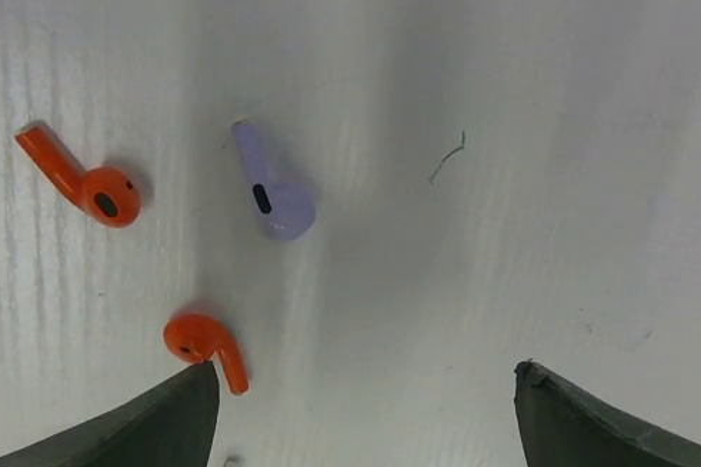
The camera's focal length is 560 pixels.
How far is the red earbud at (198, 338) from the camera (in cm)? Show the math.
Actual size ≈ 2.8 cm
Opposite edges: (169, 320), (247, 370)
Apparent size = √((247 - 169)² + (370 - 320)²) = 93 px
Distance from the camera = focal length × actual size / apparent size = 560 × 2.8 / 93 = 16.9 cm
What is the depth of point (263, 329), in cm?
17.2
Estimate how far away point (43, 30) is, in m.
0.13
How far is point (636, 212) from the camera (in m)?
0.18
